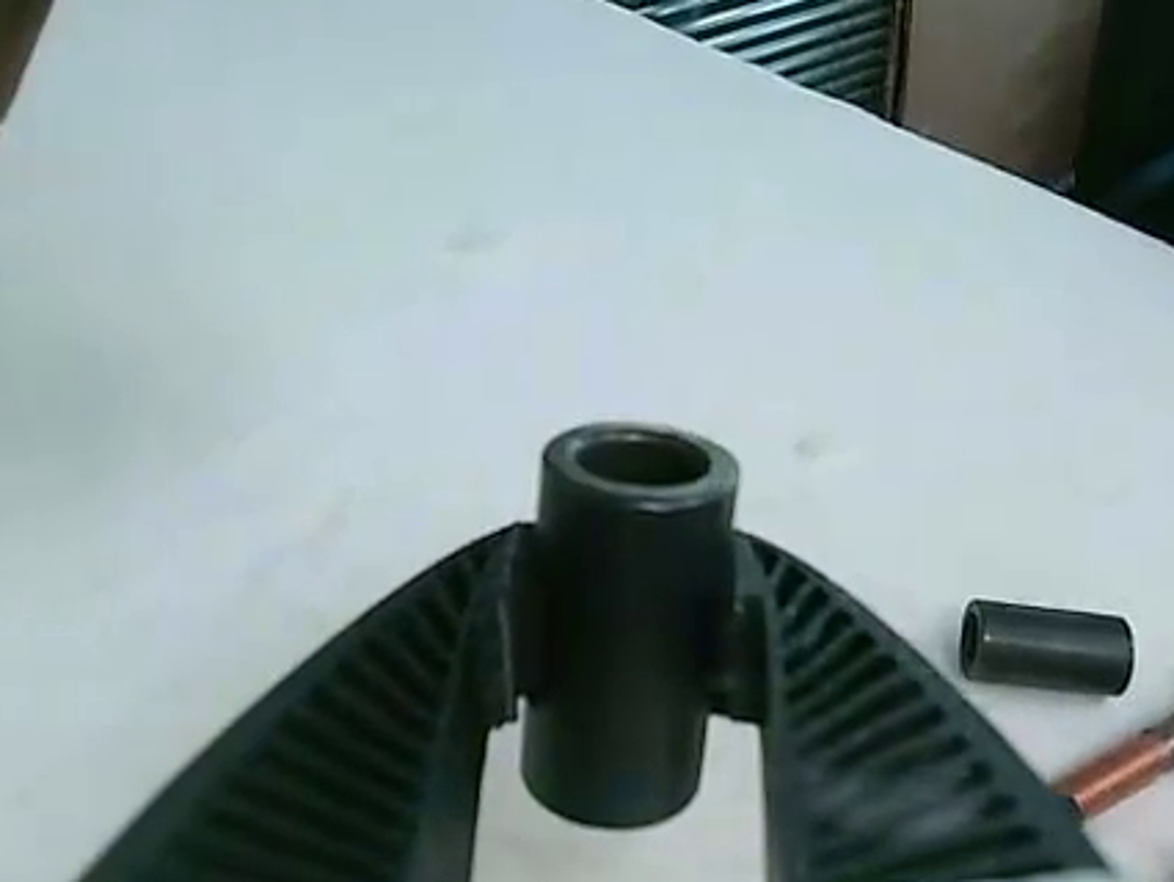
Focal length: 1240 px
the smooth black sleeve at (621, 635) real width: 0.7 inches
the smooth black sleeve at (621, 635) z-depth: 4.3 inches
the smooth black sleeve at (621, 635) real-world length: 1.5 inches
